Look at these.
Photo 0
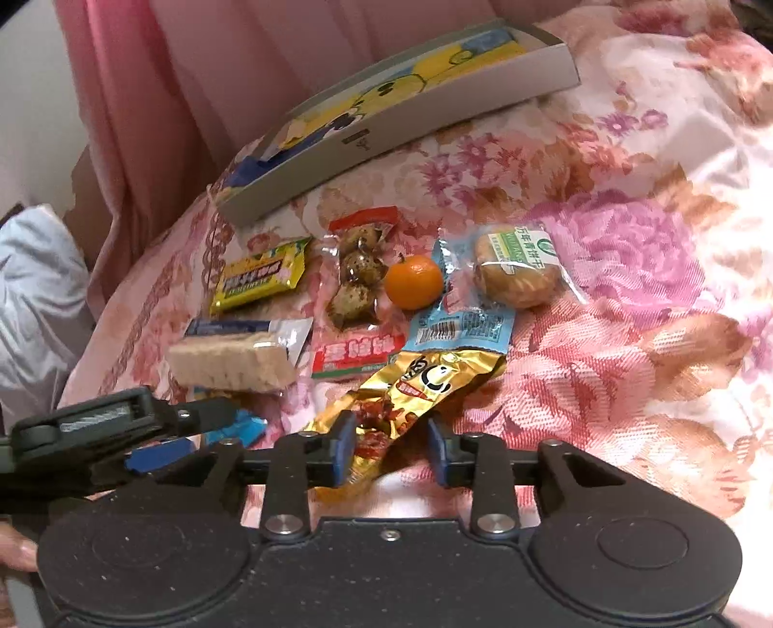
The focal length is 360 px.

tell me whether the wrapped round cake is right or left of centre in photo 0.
right
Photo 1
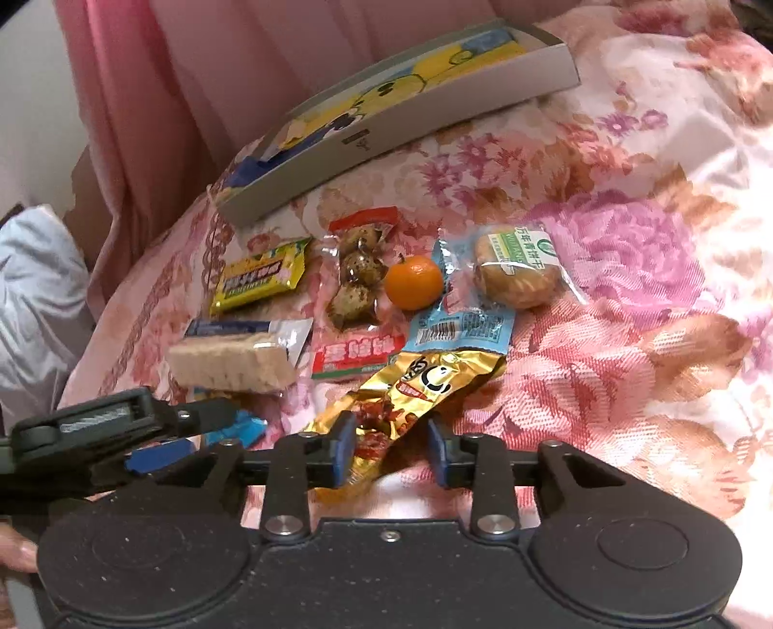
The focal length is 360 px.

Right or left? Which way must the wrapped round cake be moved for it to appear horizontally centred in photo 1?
left
